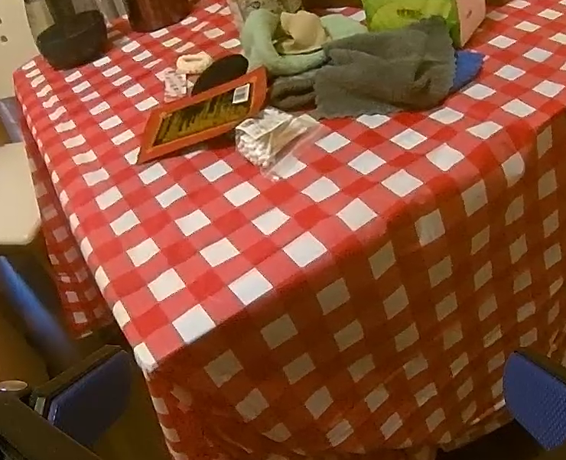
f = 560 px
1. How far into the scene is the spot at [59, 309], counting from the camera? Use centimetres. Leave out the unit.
170.1
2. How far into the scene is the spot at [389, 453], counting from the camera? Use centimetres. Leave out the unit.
73.8
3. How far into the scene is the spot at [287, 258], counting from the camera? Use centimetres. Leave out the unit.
47.3
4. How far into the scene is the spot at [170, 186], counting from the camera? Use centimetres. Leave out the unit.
59.0
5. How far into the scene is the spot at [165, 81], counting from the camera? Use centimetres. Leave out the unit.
77.6
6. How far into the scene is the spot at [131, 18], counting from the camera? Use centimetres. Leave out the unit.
94.5
